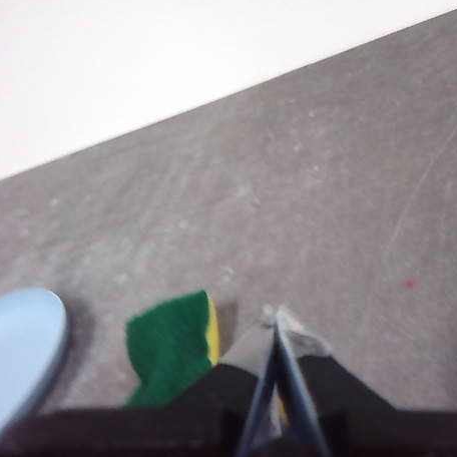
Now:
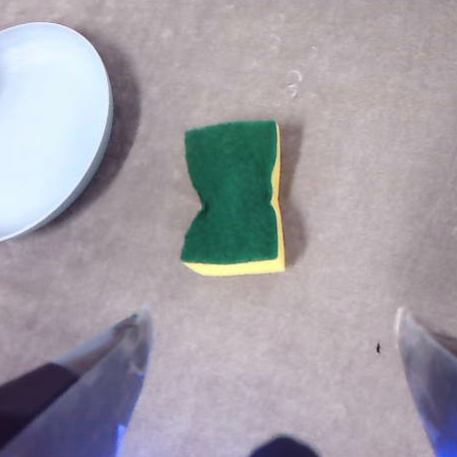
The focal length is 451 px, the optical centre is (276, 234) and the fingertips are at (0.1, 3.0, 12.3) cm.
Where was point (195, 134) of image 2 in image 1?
[136, 321]
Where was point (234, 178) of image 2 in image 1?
[170, 343]
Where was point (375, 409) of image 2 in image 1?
out of view
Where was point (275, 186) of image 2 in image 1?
[212, 346]
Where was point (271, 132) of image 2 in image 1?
[203, 299]
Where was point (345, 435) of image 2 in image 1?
out of view
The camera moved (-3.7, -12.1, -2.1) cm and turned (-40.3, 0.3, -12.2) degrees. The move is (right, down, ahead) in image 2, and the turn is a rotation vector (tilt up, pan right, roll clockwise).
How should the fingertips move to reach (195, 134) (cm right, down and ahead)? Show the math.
Match in image 1: (136, 321)
Lens distortion: small
With the camera's turn undone = (136, 321) rotated by (40.3, -0.3, 12.2) degrees = (133, -58)
Shift in y = -58 - 134 = -192 px
Pixels from centre = -58 - 234 = -292 px
Depth = (focal length × move down - pixels from centre × move ahead) / shift = (451 × (-12.1) - (-292) × (-2.1)) / (-192) = (-5457.1 - 613.2) / (-192) = -6070.3 / (-192) = 31.6 cm
Right of the camera = (x - centre x) × depth / focal length = (195 - 276) × 31.6 / 451 = -5.7 cm
Down from the camera = (y - centre y) × depth / focal length = (134 - 234) × 31.6 / 451 = -7.0 cm
Offset = (right, down, depth) - fingertips = (-5.7, -7.0, 31.6) - (0.1, 3.0, 12.3) = (-5.8, -10.0, 19.3) cm
Would the fingertips close on that exact spot? no
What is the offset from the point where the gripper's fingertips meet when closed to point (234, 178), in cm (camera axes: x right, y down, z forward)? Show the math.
Match in image 1: (170, 343)
Lens distortion: small
With the camera's turn undone = (170, 343) rotated by (40.3, -0.3, 12.2) degrees = (171, -21)
Shift in y = -21 - 178 = -199 px
Pixels from centre = -21 - 234 = -255 px
Depth = (focal length × move down - pixels from centre × move ahead) / shift = (451 × (-12.1) - (-255) × (-2.1)) / (-199) = (-5457.1 - 535.5) / (-199) = -5992.6 / (-199) = 30.1 cm
Right of the camera = (x - centre x) × depth / focal length = (234 - 276) × 30.1 / 451 = -2.8 cm
Down from the camera = (y - centre y) × depth / focal length = (178 - 234) × 30.1 / 451 = -3.7 cm
Offset = (right, down, depth) - fingertips = (-2.8, -3.7, 30.1) - (0.1, 3.0, 12.3) = (-2.9, -6.7, 17.8) cm
Would the fingertips close on that exact spot? no
